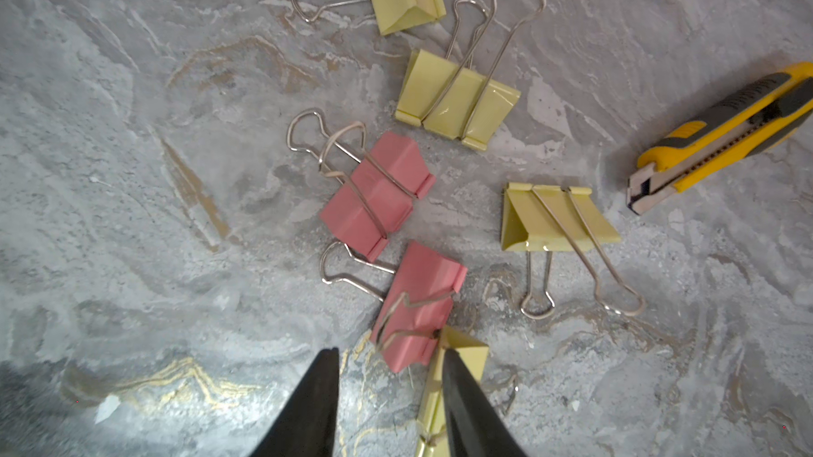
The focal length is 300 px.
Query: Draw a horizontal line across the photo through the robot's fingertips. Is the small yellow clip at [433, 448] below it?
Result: yes
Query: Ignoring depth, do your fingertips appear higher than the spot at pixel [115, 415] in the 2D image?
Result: yes
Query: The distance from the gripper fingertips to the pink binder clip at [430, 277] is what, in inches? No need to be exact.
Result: 2 inches
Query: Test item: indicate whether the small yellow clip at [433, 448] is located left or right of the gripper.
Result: right
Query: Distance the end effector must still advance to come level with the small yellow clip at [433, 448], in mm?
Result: 8 millimeters
